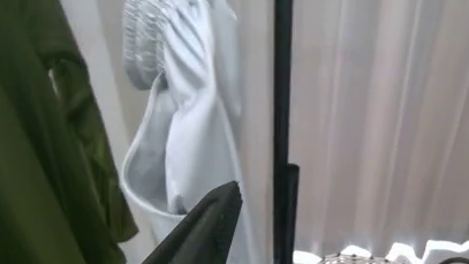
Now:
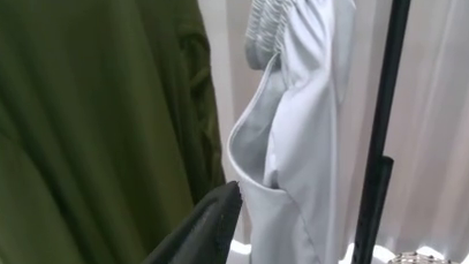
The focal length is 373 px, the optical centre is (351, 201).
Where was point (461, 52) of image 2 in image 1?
[358, 54]
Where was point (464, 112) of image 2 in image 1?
[369, 111]
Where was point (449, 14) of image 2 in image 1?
[342, 18]
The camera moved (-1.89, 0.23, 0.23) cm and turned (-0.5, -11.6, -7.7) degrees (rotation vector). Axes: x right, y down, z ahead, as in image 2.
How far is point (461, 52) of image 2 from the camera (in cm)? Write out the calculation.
Same point in image 1: (358, 54)
Lens distortion: small
Corrected for the turn = (358, 54) rotated by (0.5, 11.6, 7.7) degrees = (456, 53)
Disparity in x = 456 − 461 = -5 px, too small to triangulate
Depth by eye ≈ 107.3 cm
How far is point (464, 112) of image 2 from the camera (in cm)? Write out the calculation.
Same point in image 1: (369, 111)
Lens distortion: small
Corrected for the turn = (369, 111) rotated by (0.5, 11.6, 7.7) degrees = (459, 113)
Disparity in x = 459 − 464 = -5 px, too small to triangulate
Depth by eye ≈ 118.6 cm
